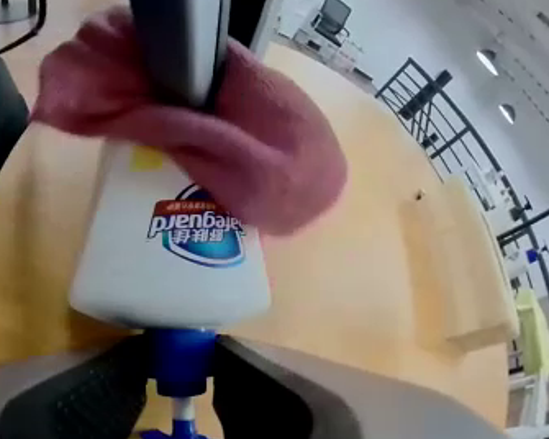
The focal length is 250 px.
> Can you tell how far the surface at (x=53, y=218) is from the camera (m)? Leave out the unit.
0.103
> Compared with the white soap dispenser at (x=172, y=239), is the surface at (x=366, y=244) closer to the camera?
No
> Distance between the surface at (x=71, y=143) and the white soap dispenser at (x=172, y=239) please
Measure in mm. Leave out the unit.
126
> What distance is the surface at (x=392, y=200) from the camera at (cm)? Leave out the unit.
37.8
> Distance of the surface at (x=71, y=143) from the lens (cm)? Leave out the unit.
13.0
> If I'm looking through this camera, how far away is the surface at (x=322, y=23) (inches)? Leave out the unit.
131.4
